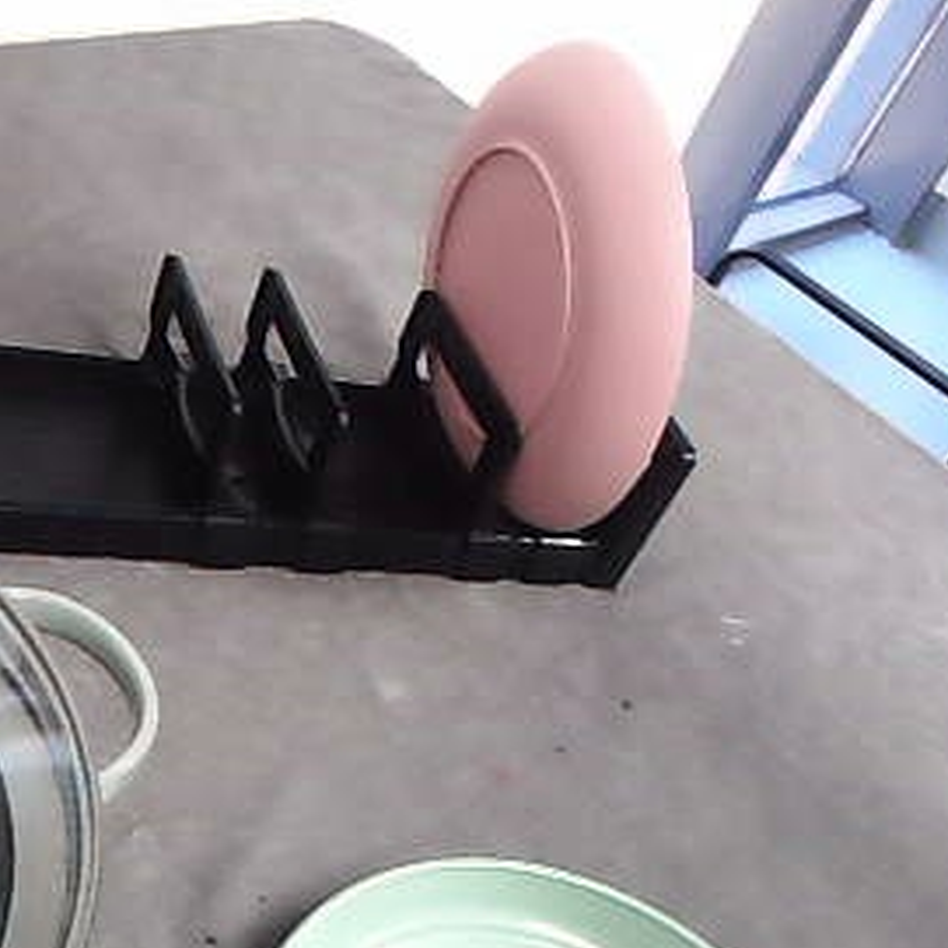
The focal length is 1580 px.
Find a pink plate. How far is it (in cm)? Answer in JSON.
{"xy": [561, 222], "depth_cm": 61.2}
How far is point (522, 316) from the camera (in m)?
0.652
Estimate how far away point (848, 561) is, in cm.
83.2
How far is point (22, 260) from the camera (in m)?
0.783
